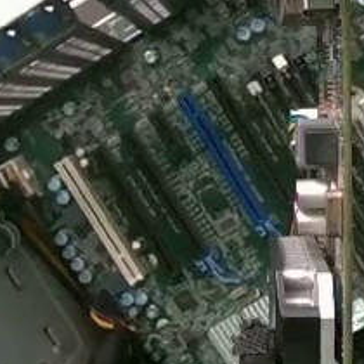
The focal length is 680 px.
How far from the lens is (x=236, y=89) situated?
411mm

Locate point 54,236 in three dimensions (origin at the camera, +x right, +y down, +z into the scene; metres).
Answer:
(-0.076, 0.033, 0.431)

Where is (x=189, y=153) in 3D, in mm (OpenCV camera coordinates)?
(6, -18, 419)

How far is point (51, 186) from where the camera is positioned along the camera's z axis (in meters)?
0.425

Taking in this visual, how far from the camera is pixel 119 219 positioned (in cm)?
42.9

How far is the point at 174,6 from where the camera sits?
0.385 metres

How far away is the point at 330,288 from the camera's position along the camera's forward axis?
13.3 centimetres

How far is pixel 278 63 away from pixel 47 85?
13.2cm

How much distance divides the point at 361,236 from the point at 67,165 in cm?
18.2

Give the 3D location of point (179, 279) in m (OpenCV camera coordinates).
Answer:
(-0.001, 0.060, 0.427)

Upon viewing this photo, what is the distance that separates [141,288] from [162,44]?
0.150m

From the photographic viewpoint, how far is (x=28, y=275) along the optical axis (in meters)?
0.400

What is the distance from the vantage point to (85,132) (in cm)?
42.4

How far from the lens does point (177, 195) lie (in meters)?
0.423

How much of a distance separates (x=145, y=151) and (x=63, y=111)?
5.5cm

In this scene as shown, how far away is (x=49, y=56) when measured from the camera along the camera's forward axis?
0.334m

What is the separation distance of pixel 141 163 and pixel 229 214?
6.2 cm

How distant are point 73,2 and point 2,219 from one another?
14.0 centimetres
